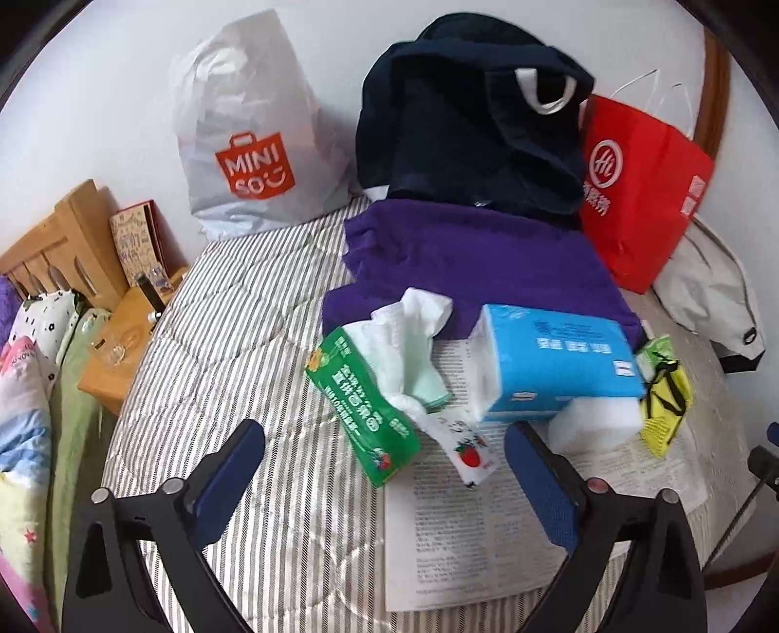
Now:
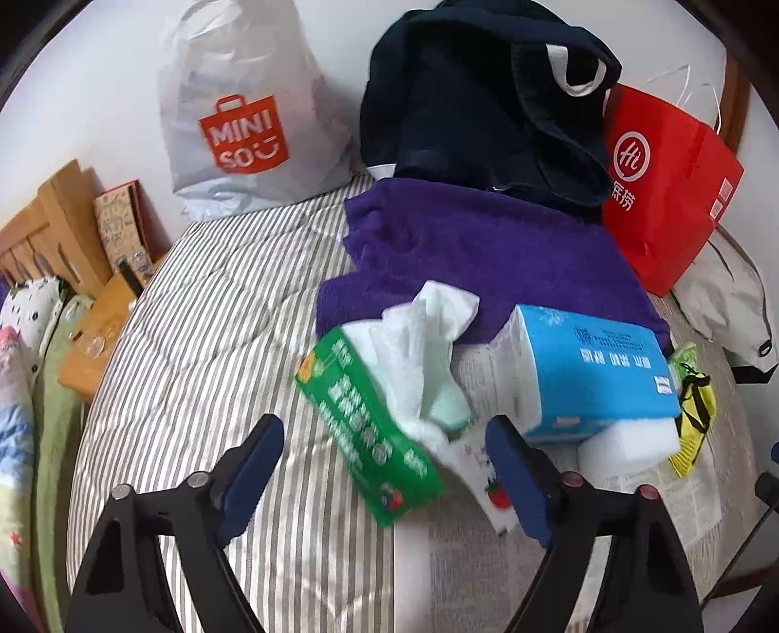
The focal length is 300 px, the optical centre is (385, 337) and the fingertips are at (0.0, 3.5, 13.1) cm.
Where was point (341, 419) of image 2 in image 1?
[342, 398]
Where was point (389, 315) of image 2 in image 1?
[377, 315]
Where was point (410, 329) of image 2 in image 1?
[392, 324]
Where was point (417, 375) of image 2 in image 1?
[399, 360]
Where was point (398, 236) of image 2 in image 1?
[389, 252]
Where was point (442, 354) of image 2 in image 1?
[422, 346]
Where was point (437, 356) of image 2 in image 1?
[418, 347]
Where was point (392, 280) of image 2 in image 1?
[385, 289]
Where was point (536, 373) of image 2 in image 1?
[498, 358]
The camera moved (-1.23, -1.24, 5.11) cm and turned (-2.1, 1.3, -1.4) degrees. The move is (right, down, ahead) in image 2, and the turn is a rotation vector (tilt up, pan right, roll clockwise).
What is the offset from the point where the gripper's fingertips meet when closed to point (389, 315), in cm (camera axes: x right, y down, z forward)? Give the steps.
Match in image 1: (377, 315)
Lens distortion: small
Corrected for the turn = (377, 315) rotated by (2.1, -1.3, 1.4) degrees = (371, 304)
Disparity in x = 371 - 389 = -18 px
Pixels from centre = 371 - 385 = -14 px
Depth = (focal length * move right - pixels from centre * move ahead) / disparity = (300 * (-1.23) - (-14) * 5.11) / (-18) = (-369 - (-71.54)) / (-18) = -297.46 / (-18) = 16.5 cm
Right of the camera = (x - centre x) * depth / focal length = (389 - 385) * 16.5 / 300 = 0.2 cm
Down from the camera = (y - centre y) * depth / focal length = (315 - 337) * 16.5 / 300 = -1.2 cm
Offset = (right, down, depth) - fingertips = (0.2, -1.2, 16.5) - (0.0, 3.5, 13.1) = (0.2, -4.7, 3.4) cm
Would closing now pinch that exact spot? no
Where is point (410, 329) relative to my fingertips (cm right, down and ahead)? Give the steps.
Match in image 1: (392, 324)
Lens distortion: small
Corrected for the turn = (392, 324) rotated by (2.1, -1.3, 1.4) degrees = (386, 313)
Disparity in x = 386 - 410 = -24 px
Pixels from centre = 386 - 385 = 1 px
Depth = (focal length * move right - pixels from centre * move ahead) / disparity = (300 * (-1.23) - 1 * 5.11) / (-24) = (-369 - 5.11) / (-24) = -374.11 / (-24) = 15.6 cm
Right of the camera = (x - centre x) * depth / focal length = (410 - 385) * 15.6 / 300 = 1.3 cm
Down from the camera = (y - centre y) * depth / focal length = (329 - 337) * 15.6 / 300 = -0.4 cm
Offset = (right, down, depth) - fingertips = (1.3, -0.4, 15.6) - (0.0, 3.5, 13.1) = (1.3, -3.9, 2.5) cm
Would closing now pinch that exact spot? no
